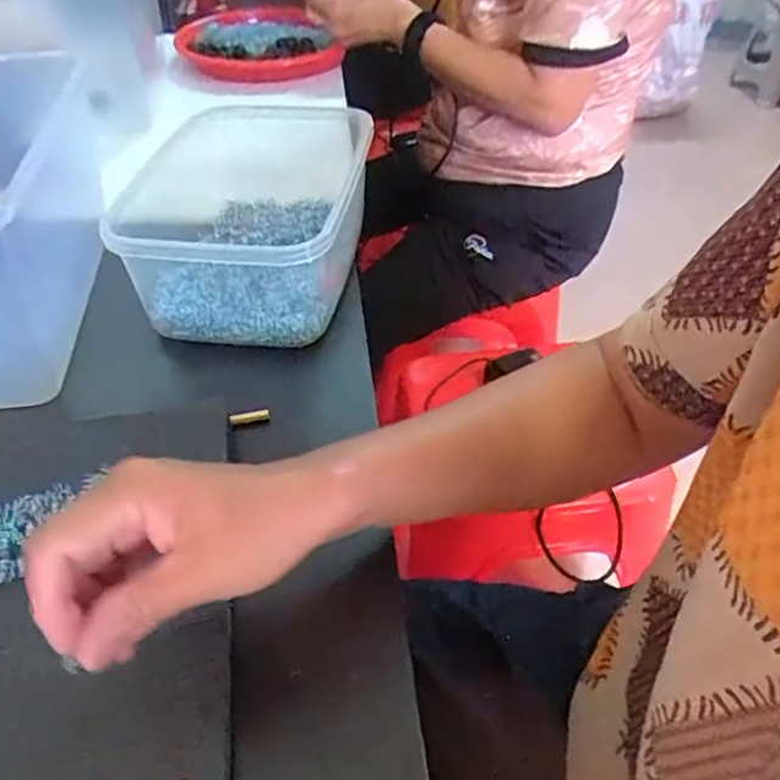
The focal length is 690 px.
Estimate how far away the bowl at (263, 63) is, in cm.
96.5
